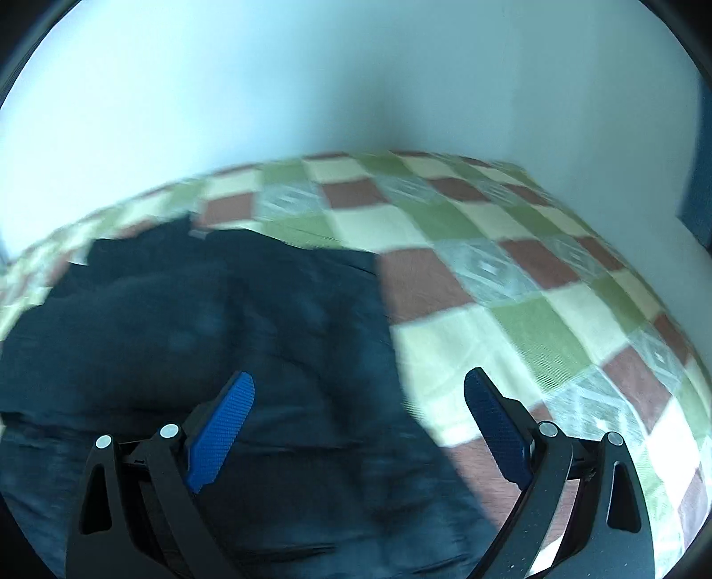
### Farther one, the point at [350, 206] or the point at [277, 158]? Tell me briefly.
My answer is the point at [277, 158].

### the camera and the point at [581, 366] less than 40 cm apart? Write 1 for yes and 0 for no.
1

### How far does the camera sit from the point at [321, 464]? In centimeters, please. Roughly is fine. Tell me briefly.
13 cm or so.

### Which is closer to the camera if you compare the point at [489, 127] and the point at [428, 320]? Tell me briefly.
That's the point at [428, 320].

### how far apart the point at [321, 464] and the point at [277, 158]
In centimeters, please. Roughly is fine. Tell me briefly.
Roughly 59 cm.

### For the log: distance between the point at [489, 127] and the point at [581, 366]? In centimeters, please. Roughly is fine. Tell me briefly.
Looks like 68 cm.

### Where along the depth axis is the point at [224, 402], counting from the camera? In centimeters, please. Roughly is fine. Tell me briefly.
Looks like 8 cm.

